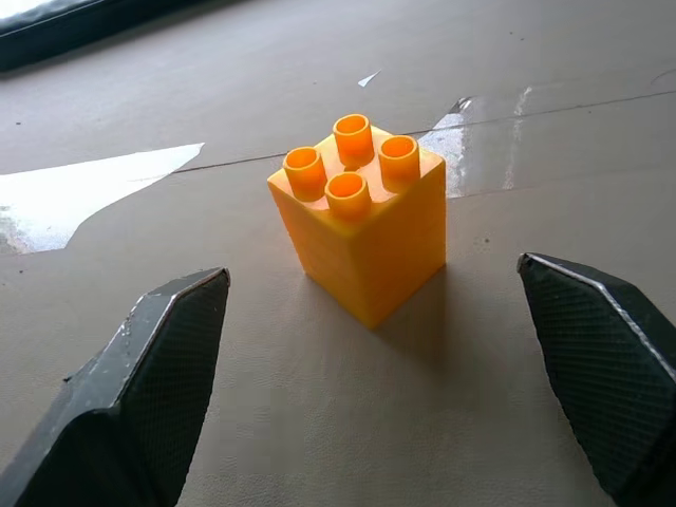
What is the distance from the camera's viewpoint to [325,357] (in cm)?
11.1

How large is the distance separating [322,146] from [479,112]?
0.312 ft

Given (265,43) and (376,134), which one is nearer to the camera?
(376,134)

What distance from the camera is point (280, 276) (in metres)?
0.133

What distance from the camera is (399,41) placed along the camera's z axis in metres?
0.242

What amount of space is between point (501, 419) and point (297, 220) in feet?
0.216

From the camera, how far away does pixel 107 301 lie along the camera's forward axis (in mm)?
143

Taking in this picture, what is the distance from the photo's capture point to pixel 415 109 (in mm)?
186

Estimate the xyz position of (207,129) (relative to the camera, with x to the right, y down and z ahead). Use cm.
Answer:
(-6.8, -6.6, 21.7)

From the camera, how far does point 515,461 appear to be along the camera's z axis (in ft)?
0.276

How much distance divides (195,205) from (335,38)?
0.163m

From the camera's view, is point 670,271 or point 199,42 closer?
point 670,271

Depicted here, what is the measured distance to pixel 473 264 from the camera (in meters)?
0.122

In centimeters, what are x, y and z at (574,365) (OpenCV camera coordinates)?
(4.4, 2.1, 7.8)

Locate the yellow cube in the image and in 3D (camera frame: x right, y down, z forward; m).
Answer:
(359,217), at (0.005, -0.008, 0.088)

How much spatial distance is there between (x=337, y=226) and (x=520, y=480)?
63mm

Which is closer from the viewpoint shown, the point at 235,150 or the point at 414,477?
the point at 414,477

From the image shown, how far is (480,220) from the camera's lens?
5.20 inches
